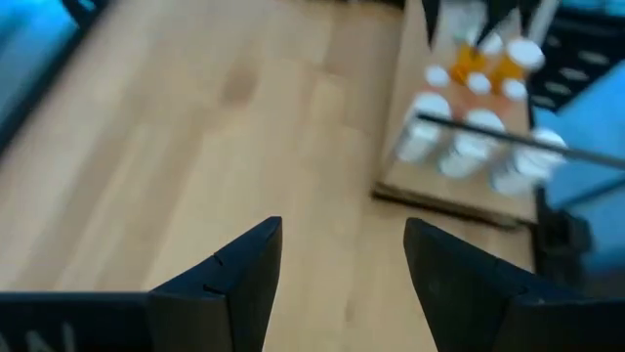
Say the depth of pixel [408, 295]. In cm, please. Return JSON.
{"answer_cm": 38.1}

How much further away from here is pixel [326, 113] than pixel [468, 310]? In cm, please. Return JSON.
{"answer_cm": 41.9}

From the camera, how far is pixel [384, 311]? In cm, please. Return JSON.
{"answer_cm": 37.2}

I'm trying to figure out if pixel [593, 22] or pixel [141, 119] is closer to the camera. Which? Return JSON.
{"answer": "pixel [141, 119]"}

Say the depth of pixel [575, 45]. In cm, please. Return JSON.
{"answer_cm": 62.3}

